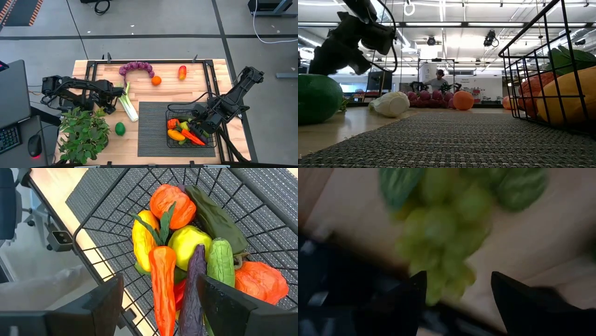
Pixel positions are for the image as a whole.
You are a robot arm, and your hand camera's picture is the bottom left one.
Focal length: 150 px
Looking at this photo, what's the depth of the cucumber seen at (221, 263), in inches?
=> Its depth is about 7.2 in.
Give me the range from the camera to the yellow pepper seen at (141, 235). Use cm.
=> The camera is 25.5 cm from the yellow pepper seen at (141, 235).
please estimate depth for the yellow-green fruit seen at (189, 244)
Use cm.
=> The depth is 22.3 cm.
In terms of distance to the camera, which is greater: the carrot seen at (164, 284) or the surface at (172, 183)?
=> The surface at (172, 183) is more distant.
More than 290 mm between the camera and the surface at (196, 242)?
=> no
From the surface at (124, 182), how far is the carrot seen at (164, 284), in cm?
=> It's about 24.0 cm.
